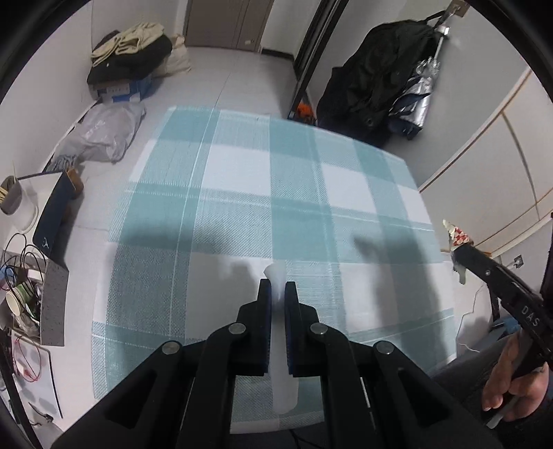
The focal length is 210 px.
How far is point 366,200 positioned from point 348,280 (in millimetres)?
122

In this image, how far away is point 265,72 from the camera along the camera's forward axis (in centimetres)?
136.4

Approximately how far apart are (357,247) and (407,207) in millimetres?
145

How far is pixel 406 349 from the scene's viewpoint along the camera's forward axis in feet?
0.617

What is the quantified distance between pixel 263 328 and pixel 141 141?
3.198 feet

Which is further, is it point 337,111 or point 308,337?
point 337,111

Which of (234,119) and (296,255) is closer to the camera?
(296,255)

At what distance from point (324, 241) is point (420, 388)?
0.185m

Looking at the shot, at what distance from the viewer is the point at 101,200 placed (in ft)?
1.864

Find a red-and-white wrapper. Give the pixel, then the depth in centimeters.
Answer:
(456, 234), 12.4 centimeters

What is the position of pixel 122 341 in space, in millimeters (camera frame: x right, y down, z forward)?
(-123, 85, 123)

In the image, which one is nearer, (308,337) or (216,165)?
(308,337)

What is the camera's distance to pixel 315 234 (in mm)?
221

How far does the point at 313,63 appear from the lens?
696 millimetres

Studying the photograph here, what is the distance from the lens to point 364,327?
189 mm

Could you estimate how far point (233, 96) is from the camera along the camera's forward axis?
1052 millimetres

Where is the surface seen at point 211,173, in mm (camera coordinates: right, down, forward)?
(-69, -67, 218)

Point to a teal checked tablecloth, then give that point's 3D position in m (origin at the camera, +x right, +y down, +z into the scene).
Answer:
[241,193], at (-0.035, -0.043, 0.217)

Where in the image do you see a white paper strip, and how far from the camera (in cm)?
[277, 300], 11.2 cm

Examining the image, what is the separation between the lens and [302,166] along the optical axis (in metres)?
0.262
